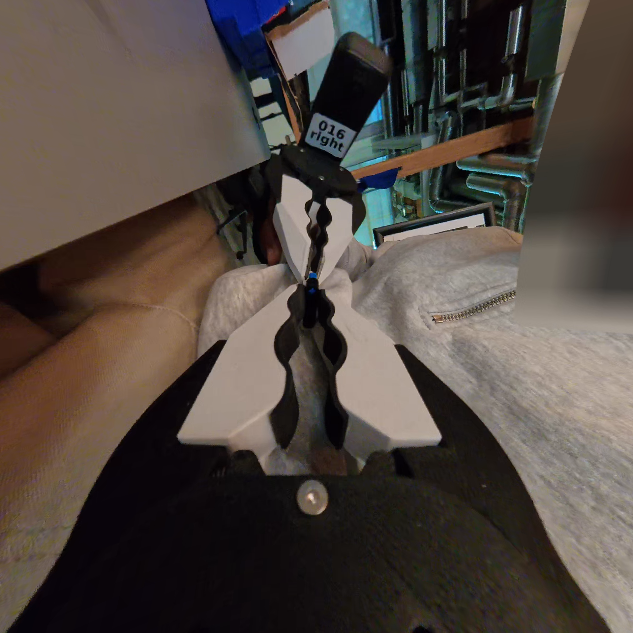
- For this image, determine the depth of the zipper at x=472, y=310. A rough figure will do. Write numbers in words.
- nineteen centimetres
- Need depth of the blue pin at x=312, y=276 from the camera. A rough figure will do. Write numbers in words.
- sixteen centimetres
- Identify the one closer to the camera: point x=339, y=284 or point x=87, y=447.
- point x=87, y=447
- What's the depth to point x=333, y=158? A rough figure will do. Write numbers in words.
- twenty-six centimetres
- Along the viewing direction, how far away is point x=133, y=139? A rough figure will do. Write numbers in words.
- ten centimetres
